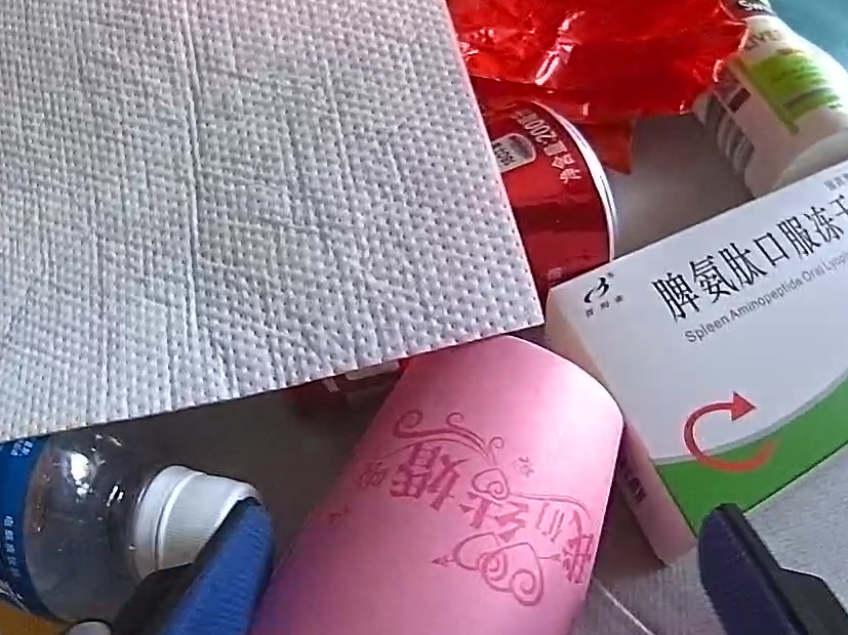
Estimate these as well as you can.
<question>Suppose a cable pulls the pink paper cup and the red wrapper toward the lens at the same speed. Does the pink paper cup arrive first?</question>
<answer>Yes</answer>
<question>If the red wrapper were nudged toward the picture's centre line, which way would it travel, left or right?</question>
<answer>Left</answer>
